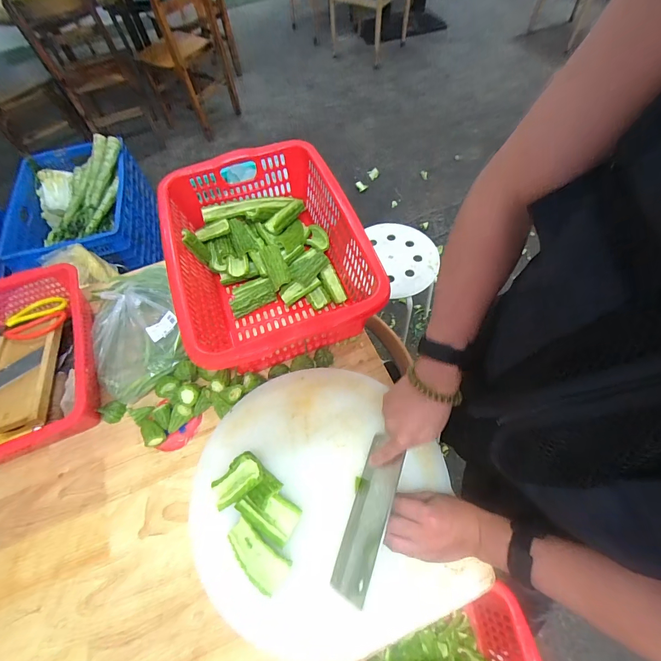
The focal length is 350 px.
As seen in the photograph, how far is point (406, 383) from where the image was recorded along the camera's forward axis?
46.3 centimetres

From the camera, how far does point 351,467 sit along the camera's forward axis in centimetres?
51.6

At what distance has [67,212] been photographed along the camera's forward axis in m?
1.438

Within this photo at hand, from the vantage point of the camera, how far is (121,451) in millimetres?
581

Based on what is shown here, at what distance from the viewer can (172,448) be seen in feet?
1.894

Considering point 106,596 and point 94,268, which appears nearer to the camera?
point 106,596

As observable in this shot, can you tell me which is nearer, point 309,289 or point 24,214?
point 309,289

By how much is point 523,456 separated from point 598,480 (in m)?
0.073

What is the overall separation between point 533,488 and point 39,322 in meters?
0.802

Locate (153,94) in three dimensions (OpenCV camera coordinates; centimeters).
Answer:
(-109.7, -146.3, 215.0)

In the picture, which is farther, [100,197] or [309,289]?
[100,197]

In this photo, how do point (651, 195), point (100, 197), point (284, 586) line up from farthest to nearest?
point (100, 197) → point (284, 586) → point (651, 195)

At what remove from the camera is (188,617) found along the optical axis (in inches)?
18.58

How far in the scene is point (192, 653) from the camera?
0.454m

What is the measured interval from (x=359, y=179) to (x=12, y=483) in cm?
236.2

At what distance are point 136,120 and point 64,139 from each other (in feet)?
1.440

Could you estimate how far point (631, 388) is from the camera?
225 millimetres

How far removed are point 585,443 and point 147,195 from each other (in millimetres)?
1998

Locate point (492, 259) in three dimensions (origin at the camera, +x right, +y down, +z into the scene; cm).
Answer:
(17.2, -7.5, 36.8)

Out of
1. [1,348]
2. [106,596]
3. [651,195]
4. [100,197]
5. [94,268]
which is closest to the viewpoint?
[651,195]

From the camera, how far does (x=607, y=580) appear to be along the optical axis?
0.315 meters

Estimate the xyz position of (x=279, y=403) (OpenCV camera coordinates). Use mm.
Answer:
(-83, 119, 571)

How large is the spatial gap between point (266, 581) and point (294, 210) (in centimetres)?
64.1
